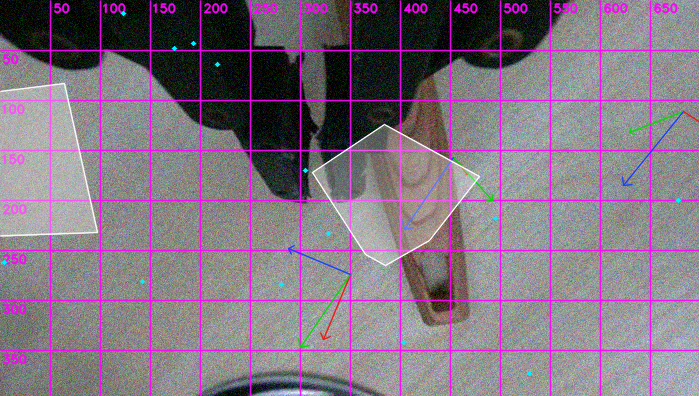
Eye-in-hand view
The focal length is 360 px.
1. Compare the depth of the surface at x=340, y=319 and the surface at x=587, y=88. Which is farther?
The surface at x=340, y=319
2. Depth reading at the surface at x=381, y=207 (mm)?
127 mm
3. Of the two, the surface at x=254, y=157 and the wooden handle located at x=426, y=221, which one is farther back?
The wooden handle located at x=426, y=221
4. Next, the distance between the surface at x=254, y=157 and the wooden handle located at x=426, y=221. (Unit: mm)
57 mm
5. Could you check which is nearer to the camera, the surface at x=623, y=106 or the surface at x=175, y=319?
The surface at x=623, y=106
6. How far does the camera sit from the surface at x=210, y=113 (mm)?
68 mm
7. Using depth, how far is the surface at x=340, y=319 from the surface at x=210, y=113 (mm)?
96 mm
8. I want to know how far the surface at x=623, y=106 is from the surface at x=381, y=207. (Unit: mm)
83 mm
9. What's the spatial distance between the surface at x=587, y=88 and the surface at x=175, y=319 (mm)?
173 mm
